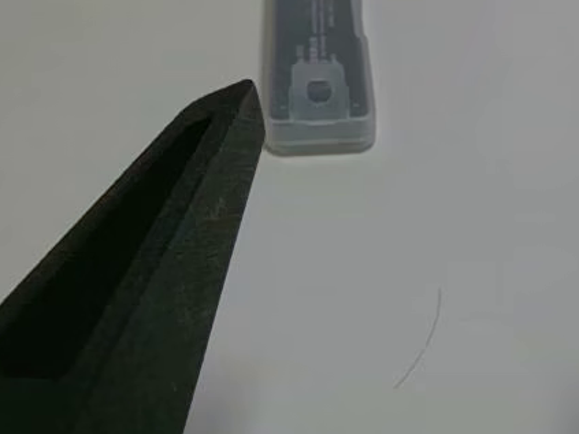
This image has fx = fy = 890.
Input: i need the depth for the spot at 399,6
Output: 36 cm.
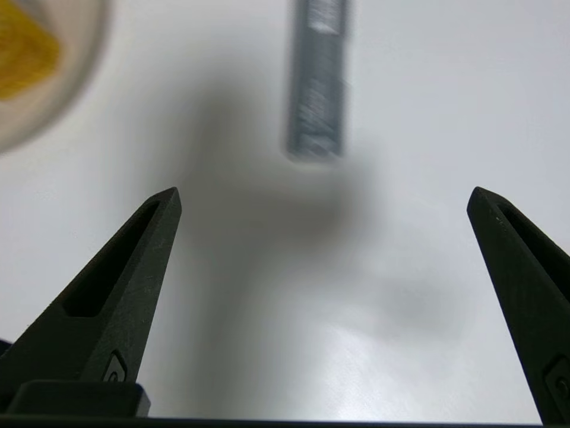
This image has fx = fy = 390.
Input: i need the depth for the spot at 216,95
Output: 26 cm.
